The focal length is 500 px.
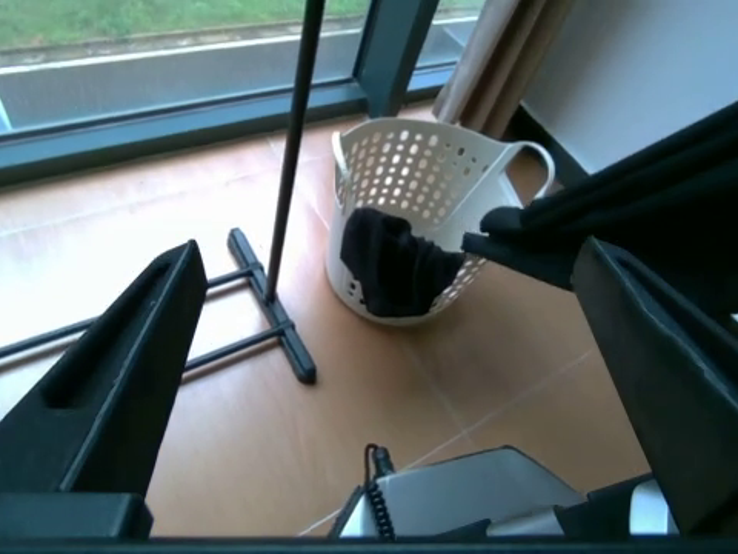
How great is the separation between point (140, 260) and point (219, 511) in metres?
0.55

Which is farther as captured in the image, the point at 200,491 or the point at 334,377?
the point at 334,377

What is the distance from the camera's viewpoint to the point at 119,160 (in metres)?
1.22

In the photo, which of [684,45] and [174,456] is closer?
[174,456]

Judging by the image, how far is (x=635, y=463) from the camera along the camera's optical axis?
1104mm

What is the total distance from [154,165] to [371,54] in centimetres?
68.4

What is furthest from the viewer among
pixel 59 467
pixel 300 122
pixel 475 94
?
pixel 475 94

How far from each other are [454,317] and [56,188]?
98.1 centimetres

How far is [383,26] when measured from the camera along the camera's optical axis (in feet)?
4.50

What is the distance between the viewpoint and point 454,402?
3.558 ft

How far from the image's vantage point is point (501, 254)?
2.781 feet

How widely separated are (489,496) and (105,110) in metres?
1.18

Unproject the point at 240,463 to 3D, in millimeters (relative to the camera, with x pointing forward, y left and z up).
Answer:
(910, 236, -341)

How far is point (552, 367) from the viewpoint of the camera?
1.20 meters

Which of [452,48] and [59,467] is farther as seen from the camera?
[452,48]

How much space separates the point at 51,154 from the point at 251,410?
73.2cm

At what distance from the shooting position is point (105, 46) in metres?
1.07

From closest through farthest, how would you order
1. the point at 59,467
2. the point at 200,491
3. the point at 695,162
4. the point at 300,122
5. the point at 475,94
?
1. the point at 59,467
2. the point at 695,162
3. the point at 300,122
4. the point at 200,491
5. the point at 475,94

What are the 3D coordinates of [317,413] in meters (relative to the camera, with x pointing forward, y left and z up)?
(1.000, 0.105, -0.271)

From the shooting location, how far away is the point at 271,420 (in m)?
0.97

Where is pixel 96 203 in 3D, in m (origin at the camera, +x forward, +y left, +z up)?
(1.143, 0.635, 0.170)

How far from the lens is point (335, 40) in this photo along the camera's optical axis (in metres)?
1.41

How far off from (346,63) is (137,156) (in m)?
0.66
